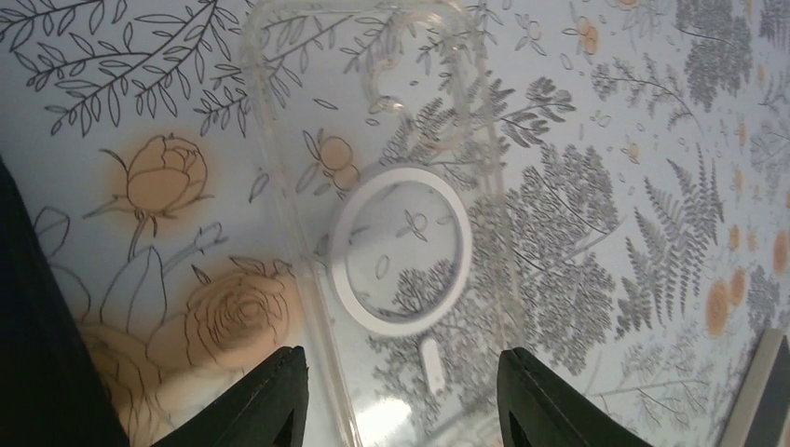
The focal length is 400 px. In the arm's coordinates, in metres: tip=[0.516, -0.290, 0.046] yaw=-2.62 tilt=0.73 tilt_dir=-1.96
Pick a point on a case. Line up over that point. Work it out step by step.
Case: at (369, 88)
Going straight down, the gripper lands at: (343, 336)
Gap right in the picture ≈ 0.009 m
Gap up in the picture ≈ 0.076 m
Picture right, in the arm's axes = (cos(yaw), sin(yaw)) = (cos(-2.62), sin(-2.62)) = (-0.867, -0.498)
Picture up, in the arm's axes = (-sin(yaw), cos(yaw)) = (0.498, -0.867)
Move = gap right × picture right + gap up × picture up = 0.009 × (-0.867, -0.498) + 0.076 × (0.498, -0.867) = (0.030, -0.070) m
Goal = tip + move = (0.516, -0.290) + (0.030, -0.070) = (0.546, -0.360) m
Distance to move = √(0.030² + (-0.070)²) = 0.076 m
Lined up before the move (within 0.02 m)? 0.076 ≥ 0.02, so no
